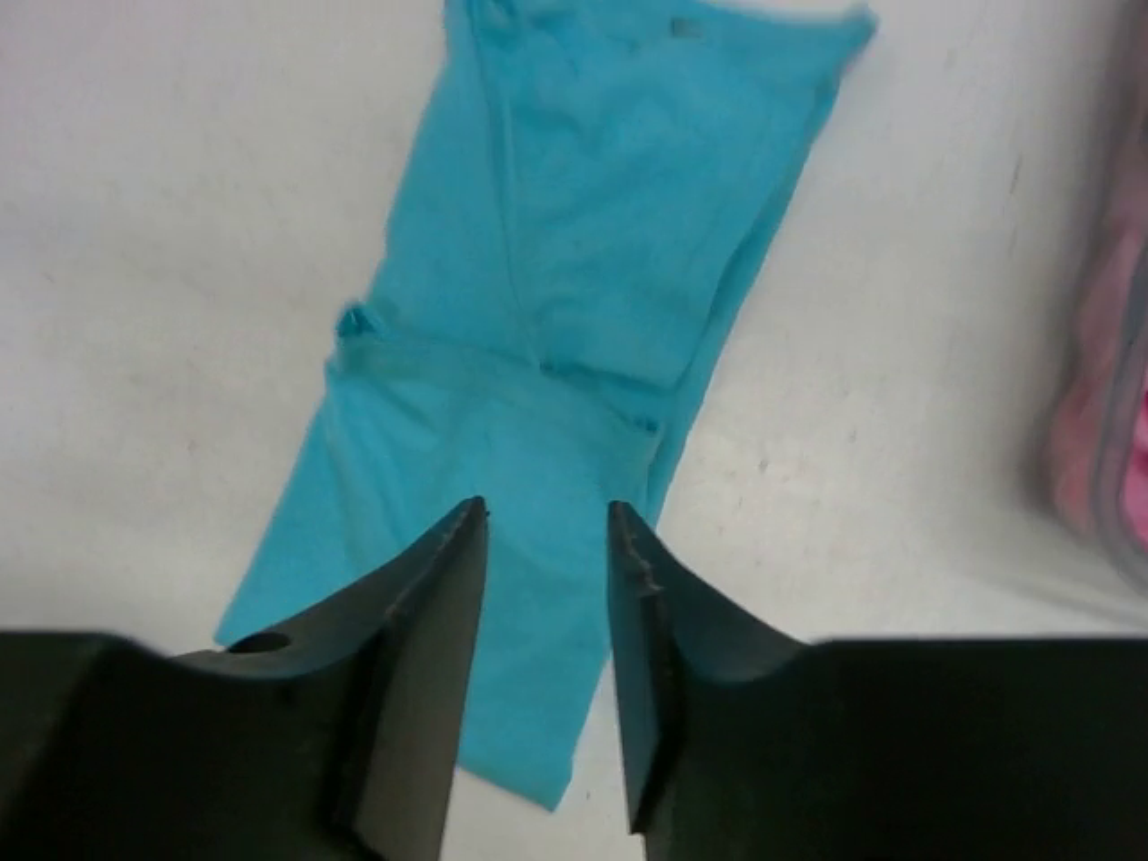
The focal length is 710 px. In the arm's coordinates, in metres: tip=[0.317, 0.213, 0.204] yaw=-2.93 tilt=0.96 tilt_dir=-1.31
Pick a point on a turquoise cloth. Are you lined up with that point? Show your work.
Turquoise cloth: pixel (612, 147)
Where the gripper would land, going straight down: (587, 505)
Offset right in the image ≈ 0.011 m
Offset up in the image ≈ 0.180 m
Image right, in the arm's axes = (cos(yaw), sin(yaw)) = (cos(-2.93), sin(-2.93)) = (-0.978, -0.210)
Image up, in the arm's axes = (-sin(yaw), cos(yaw)) = (0.210, -0.978)
Move = offset right * image right + offset up * image up = 0.011 * (-0.978, -0.210) + 0.180 * (0.210, -0.978) = (0.027, -0.178) m
Goal = tip + move = (0.317, 0.213) + (0.027, -0.178) = (0.344, 0.035) m
Length of the move = sqrt(0.027^2 + (-0.178)^2) = 0.180 m
Lined up (within 0.02 m)? 0.180 >= 0.02, so no
